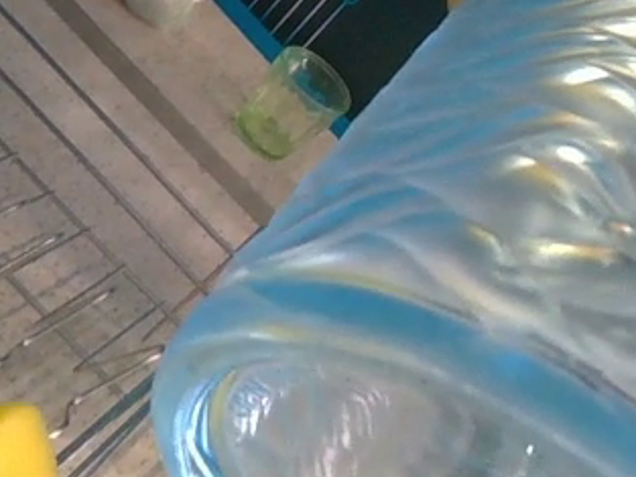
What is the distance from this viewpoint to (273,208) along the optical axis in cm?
65.4

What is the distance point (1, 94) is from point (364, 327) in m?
0.52

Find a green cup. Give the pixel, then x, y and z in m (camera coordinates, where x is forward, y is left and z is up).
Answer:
(285, 98), at (0.659, 0.026, 0.117)

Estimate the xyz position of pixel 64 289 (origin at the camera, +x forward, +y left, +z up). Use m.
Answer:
(0.477, 0.142, -0.027)

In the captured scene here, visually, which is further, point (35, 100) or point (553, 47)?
point (35, 100)

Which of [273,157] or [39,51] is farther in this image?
[273,157]

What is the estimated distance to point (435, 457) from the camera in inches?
3.50

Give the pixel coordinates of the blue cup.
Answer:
[596,201]

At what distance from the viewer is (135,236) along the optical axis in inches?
21.10

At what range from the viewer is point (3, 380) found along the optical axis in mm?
422

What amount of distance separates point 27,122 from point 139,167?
0.08 metres

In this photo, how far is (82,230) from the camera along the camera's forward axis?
51.1 cm

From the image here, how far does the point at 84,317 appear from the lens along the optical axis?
0.47 meters

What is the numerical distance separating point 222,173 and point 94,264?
0.16 metres

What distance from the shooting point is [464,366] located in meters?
0.07

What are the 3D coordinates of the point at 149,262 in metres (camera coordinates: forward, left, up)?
(0.530, 0.106, -0.014)

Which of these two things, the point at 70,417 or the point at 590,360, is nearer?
the point at 590,360

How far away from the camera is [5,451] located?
9.3cm

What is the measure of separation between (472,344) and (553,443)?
0.036ft
